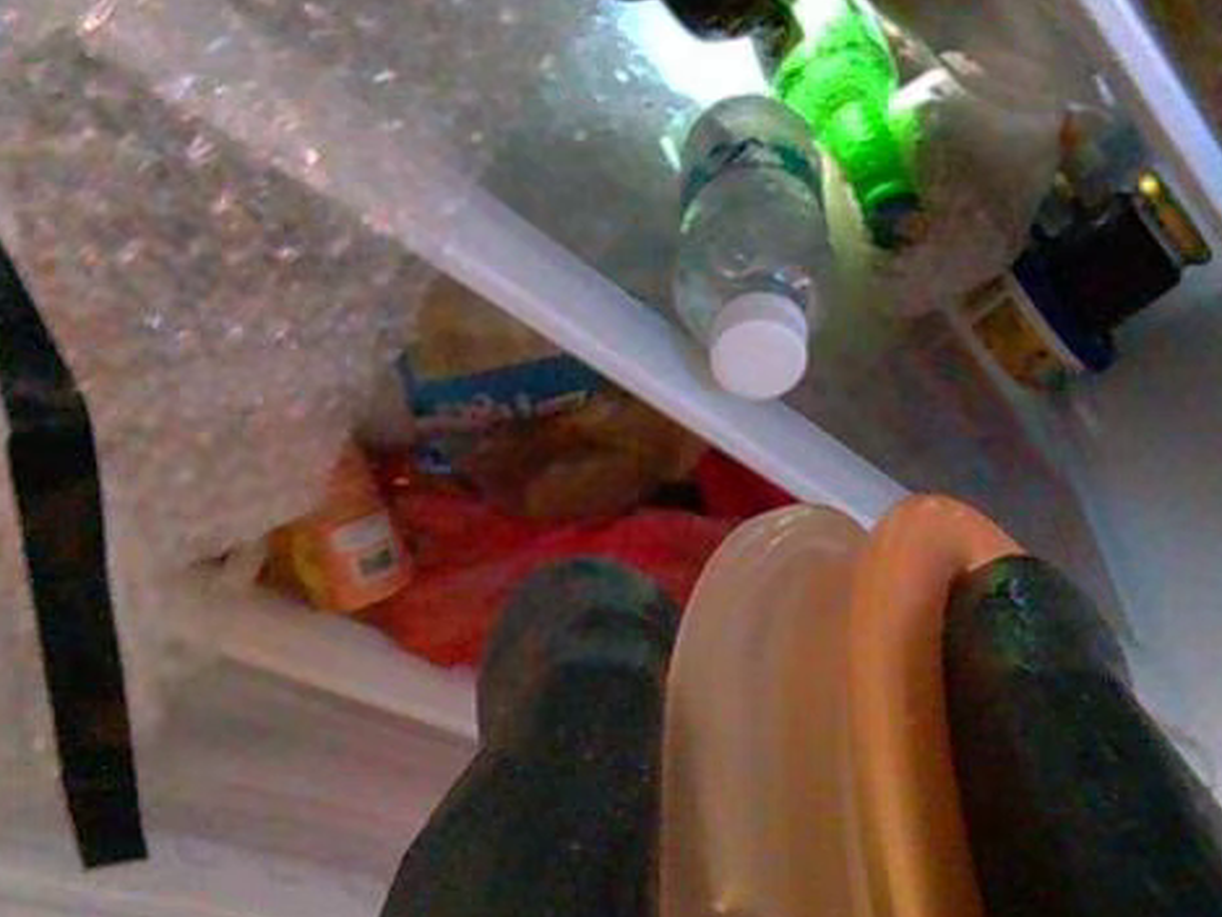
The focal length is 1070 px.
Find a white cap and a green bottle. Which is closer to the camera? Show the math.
White cap: at (759, 334), depth ≈ 32.2 cm
Green bottle: at (835, 76), depth ≈ 51.6 cm
Comparison: 32.2 < 51.6
Answer: white cap
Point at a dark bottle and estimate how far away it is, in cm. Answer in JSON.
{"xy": [551, 832], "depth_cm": 6.1}
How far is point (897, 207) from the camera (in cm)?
50.6
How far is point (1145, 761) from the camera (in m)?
0.066
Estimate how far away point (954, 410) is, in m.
0.552
